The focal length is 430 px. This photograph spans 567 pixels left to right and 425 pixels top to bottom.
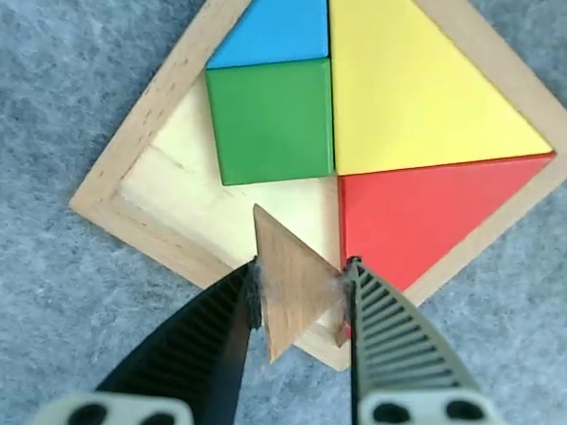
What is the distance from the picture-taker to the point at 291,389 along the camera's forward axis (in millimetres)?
188

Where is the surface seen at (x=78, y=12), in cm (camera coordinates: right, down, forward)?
(-5.7, -5.6, 12.1)

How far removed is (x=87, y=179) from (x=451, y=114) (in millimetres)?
114

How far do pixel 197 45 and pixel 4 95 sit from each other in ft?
0.203

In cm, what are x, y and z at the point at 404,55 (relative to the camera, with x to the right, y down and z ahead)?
(3.4, -4.4, 12.2)

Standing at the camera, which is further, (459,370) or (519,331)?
(519,331)

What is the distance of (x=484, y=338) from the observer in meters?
0.182

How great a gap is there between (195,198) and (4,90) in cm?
6.4

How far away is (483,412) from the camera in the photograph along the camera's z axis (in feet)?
0.240

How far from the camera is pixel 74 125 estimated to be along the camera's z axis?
13.5cm

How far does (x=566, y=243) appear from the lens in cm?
16.4

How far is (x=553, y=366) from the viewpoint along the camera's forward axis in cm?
19.1

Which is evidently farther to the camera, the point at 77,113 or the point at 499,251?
the point at 499,251

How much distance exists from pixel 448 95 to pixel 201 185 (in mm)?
81

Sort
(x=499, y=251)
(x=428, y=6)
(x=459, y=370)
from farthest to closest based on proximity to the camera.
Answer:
(x=499, y=251) > (x=428, y=6) > (x=459, y=370)

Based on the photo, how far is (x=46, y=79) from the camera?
12.8 centimetres

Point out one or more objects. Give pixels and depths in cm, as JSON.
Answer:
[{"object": "red triangle", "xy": [427, 213], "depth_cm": 14.4}, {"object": "large yellow triangle", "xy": [417, 77], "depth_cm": 12.5}, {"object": "plain wood triangle", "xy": [292, 289], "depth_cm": 12.0}, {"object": "green square", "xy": [272, 122], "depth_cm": 12.8}, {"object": "square wooden tray", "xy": [141, 126], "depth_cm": 12.8}, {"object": "bare floor", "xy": [181, 182], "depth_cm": 14.3}]

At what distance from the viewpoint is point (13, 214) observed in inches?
5.75
